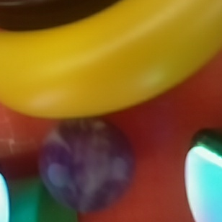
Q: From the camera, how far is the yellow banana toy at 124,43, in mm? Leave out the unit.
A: 53
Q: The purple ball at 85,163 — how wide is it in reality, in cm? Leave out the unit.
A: 2.5
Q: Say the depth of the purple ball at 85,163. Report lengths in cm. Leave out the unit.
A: 5.8
